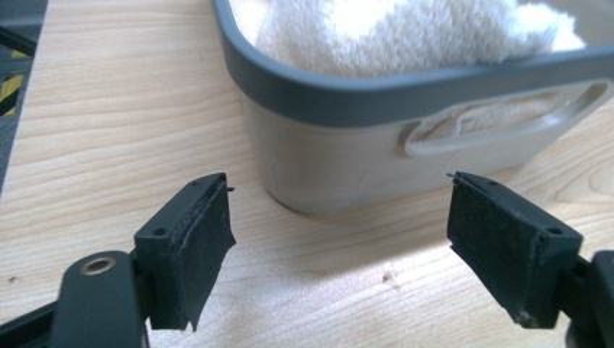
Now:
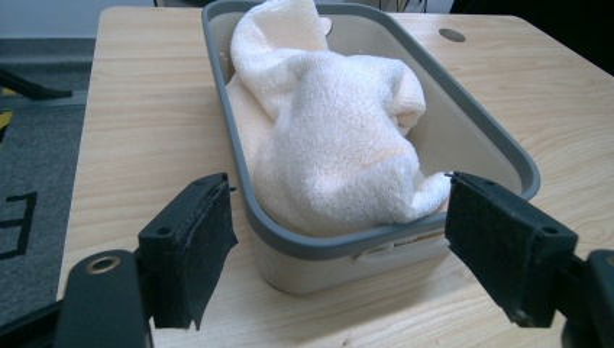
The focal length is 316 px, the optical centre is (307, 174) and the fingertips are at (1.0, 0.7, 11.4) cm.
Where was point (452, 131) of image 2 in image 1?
out of view
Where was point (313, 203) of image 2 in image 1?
[336, 53]
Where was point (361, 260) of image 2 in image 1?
[411, 148]
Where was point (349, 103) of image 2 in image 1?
out of view
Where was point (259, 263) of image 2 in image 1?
[263, 172]
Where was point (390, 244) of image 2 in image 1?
[460, 114]
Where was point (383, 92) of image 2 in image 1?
out of view
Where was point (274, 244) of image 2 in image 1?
[278, 105]
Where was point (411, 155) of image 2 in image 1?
out of view
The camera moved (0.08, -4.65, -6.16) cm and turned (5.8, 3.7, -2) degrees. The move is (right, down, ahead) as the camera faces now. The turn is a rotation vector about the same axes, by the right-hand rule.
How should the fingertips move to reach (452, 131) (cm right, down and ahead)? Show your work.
In image 1: out of view, so can't triangulate
Estimated depth ≈ 26.9 cm
Right of the camera ≈ 12.5 cm
Down from the camera ≈ -3.7 cm
From the fingertips = (right, down, depth) - fingertips = (12.5, -3.7, 26.9) - (1.0, 0.7, 11.4) = (11.5, -4.4, 15.5) cm
Would the fingertips close on that exact spot? no
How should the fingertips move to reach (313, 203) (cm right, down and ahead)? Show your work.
In image 1: (336, 53)
Lens distortion: small
Corrected for the turn = (336, 53) rotated by (-5.8, -3.7, 2) degrees = (318, 90)
Parallax in y = 90 - 203 = -113 px
Pixels from centre = 90 - 174 = -84 px
Depth = (focal length × move down - pixels from centre × move ahead) / parallax = (316 × (-4.65) - (-84) × (-6.16)) / (-113) = (-1469.4 - 517.44) / (-113) = -1986.84 / (-113) = 17.6 cm
Right of the camera = (x - centre x) × depth / focal length = (313 - 307) × 17.6 / 316 = 0.3 cm
Down from the camera = (y - centre y) × depth / focal length = (203 - 174) × 17.6 / 316 = 1.6 cm
From the fingertips = (right, down, depth) - fingertips = (0.3, 1.6, 17.6) - (1.0, 0.7, 11.4) = (-0.7, 0.9, 6.2) cm
Would the fingertips close on that exact spot? no
